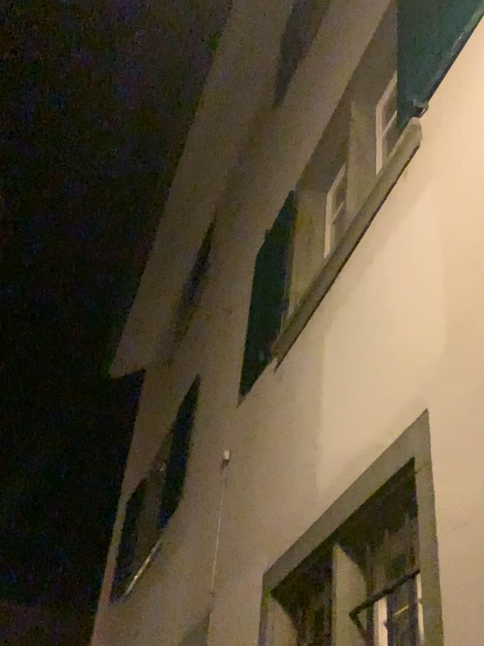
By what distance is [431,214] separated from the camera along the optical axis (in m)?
3.27

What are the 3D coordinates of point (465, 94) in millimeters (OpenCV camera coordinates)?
(901, -921, 3258)

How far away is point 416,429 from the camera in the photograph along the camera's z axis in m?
2.89

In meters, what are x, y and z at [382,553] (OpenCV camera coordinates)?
(0.54, 0.89, 3.05)

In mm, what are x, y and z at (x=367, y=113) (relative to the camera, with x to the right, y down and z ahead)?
(777, -1295, 5017)

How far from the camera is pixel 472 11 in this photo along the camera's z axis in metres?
3.33

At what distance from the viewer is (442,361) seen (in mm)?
2811

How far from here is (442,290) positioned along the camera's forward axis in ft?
9.74

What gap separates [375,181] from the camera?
4104mm

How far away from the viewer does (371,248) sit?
390 centimetres

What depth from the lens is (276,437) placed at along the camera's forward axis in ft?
15.3

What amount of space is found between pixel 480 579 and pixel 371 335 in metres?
1.54

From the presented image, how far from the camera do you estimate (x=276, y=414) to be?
15.7ft

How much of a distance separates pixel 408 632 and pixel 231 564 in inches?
88.7
